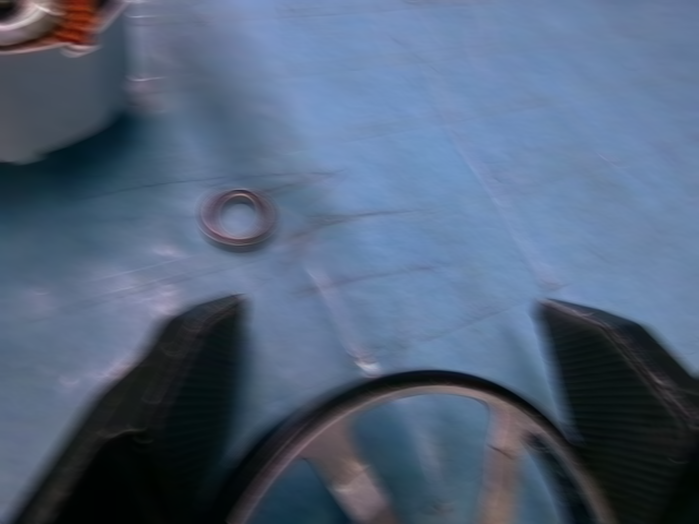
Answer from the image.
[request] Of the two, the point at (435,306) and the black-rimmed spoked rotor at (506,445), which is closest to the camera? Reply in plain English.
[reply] Going with the black-rimmed spoked rotor at (506,445).
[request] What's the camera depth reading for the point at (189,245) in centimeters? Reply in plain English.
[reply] It's 12.3 cm away.
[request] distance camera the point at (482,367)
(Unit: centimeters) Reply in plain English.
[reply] Close to 12.0 cm.
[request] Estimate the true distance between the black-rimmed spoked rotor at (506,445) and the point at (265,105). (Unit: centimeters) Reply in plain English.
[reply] Best guess: 13.4 cm.
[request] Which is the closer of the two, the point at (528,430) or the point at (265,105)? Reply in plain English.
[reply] Closer: the point at (528,430)
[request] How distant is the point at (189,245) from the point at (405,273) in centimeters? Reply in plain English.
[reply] About 6.4 cm.
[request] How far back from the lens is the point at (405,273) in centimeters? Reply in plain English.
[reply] Approximately 13.2 cm.
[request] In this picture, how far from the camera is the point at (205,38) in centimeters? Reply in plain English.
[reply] About 17.1 cm.
